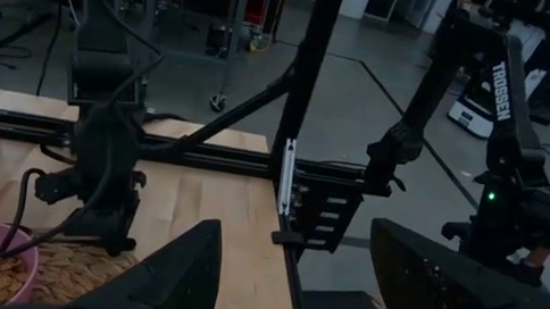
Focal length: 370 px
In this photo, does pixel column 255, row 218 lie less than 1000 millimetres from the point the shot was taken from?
Yes
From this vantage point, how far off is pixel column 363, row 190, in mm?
~851 millimetres
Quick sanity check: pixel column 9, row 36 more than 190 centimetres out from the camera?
Yes
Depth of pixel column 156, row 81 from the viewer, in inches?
~119.3 inches
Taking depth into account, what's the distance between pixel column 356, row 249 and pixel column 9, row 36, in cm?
~315.6 centimetres
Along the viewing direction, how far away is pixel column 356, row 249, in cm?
~200.8 centimetres
